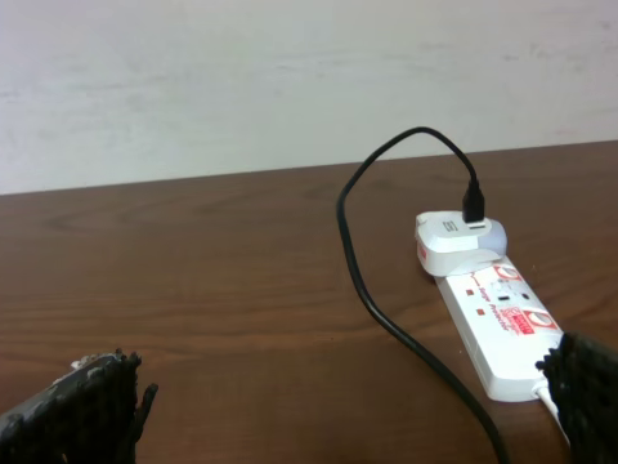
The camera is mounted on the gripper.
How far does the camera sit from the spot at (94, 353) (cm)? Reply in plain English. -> Measured from the camera, the spot at (94, 353) is 33.9 centimetres away.
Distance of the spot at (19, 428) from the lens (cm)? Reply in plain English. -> The spot at (19, 428) sits 6.8 centimetres from the camera.
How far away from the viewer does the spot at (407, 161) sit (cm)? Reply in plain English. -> The range from the camera to the spot at (407, 161) is 59.5 centimetres.
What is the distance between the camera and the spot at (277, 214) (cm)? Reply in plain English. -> The estimated depth of the spot at (277, 214) from the camera is 50.2 centimetres.
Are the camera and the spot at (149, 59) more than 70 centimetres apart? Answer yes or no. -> no
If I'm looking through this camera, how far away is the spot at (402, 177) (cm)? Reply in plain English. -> The depth of the spot at (402, 177) is 55.4 centimetres.
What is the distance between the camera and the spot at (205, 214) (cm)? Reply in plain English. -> The scene depth at the spot at (205, 214) is 52.0 centimetres.
